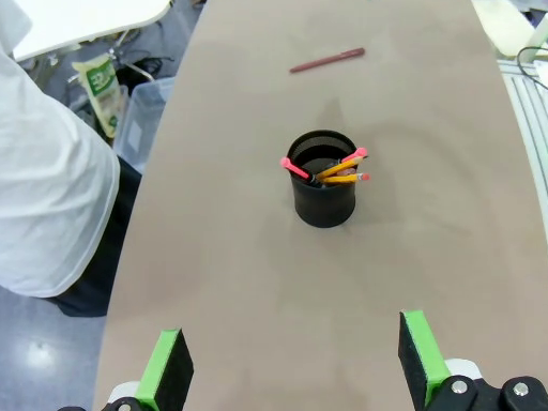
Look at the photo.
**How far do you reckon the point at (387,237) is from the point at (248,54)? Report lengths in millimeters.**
431 millimeters

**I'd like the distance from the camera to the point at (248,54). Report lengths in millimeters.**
692 millimeters

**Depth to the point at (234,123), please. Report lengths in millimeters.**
614 millimeters

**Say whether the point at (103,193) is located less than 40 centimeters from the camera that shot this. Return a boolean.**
false

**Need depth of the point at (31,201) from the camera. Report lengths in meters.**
0.522 meters

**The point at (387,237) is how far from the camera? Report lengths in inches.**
19.1 inches

